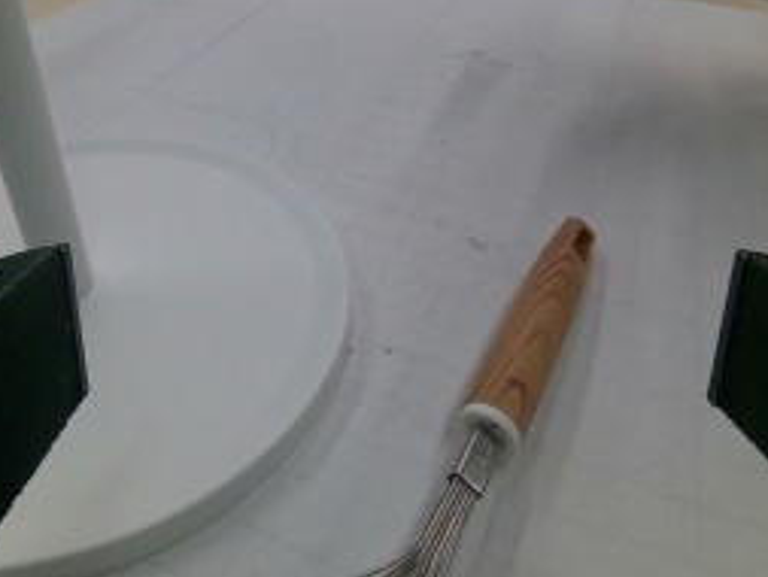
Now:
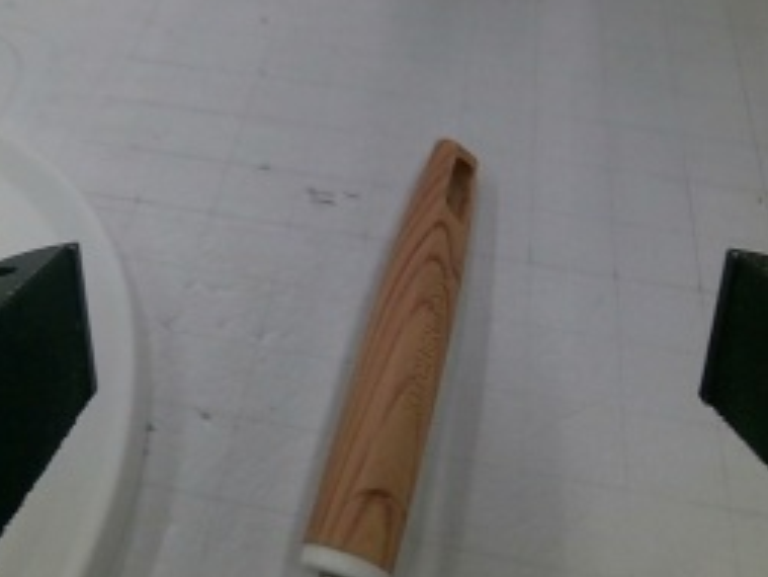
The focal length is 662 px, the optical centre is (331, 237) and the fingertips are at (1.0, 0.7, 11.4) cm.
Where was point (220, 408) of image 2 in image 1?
[399, 348]
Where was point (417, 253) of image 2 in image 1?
[550, 269]
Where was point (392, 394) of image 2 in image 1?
[531, 334]
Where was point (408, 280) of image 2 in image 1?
[542, 282]
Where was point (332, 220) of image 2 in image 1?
[486, 258]
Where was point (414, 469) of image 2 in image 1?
[542, 382]
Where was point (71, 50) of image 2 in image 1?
[310, 139]
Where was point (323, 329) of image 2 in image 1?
[475, 317]
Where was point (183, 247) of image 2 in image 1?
[379, 256]
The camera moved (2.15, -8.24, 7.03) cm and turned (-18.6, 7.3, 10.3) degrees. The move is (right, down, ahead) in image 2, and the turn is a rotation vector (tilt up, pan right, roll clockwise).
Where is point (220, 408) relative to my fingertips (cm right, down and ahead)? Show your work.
Match in image 1: (399, 348)
Lens distortion: small
With the camera's turn undone = (399, 348) rotated by (18.6, -7.3, -10.3) degrees = (313, 126)
Shift in y = 126 - 408 = -282 px
Pixels from centre = 126 - 237 = -111 px
Depth = (focal length × move down - pixels from centre × move ahead) / shift = (662 × (-8.24) - (-111) × 7.03) / (-282) = (-5454.88 - (-780.33)) / (-282) = -4674.55 / (-282) = 16.6 cm
Right of the camera = (x - centre x) × depth / focal length = (220 - 331) × 16.6 / 662 = -2.8 cm
Down from the camera = (y - centre y) × depth / focal length = (408 - 237) × 16.6 / 662 = 4.3 cm
From the fingertips = (right, down, depth) - fingertips = (-2.8, 4.3, 16.6) - (1.0, 0.7, 11.4) = (-3.8, 3.6, 5.2) cm
Between the fingers? no
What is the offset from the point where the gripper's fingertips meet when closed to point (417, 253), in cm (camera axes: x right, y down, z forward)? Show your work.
Match in image 1: (550, 269)
Lens distortion: small
With the camera's turn undone = (550, 269) rotated by (18.6, -7.3, -10.3) degrees = (450, 19)
Shift in y = 19 - 253 = -234 px
Pixels from centre = 19 - 237 = -218 px
Depth = (focal length × move down - pixels from centre × move ahead) / shift = (662 × (-8.24) - (-218) × 7.03) / (-234) = (-5454.88 - (-1532.54)) / (-234) = -3922.34 / (-234) = 16.8 cm
Right of the camera = (x - centre x) × depth / focal length = (417 - 331) × 16.8 / 662 = 2.2 cm
Down from the camera = (y - centre y) × depth / focal length = (253 - 237) × 16.8 / 662 = 0.4 cm
From the fingertips = (right, down, depth) - fingertips = (2.2, 0.4, 16.8) - (1.0, 0.7, 11.4) = (1.2, -0.3, 5.4) cm
Between the fingers? no
